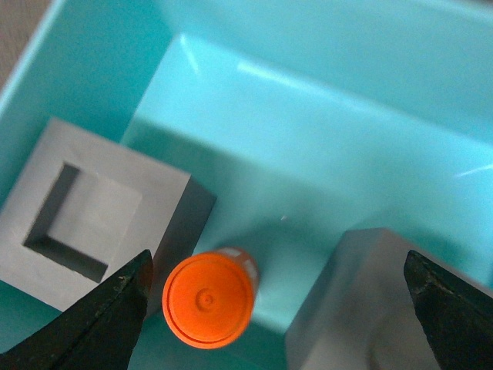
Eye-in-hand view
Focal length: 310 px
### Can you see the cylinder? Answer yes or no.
yes

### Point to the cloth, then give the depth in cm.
No cloth in view, so I can't say.

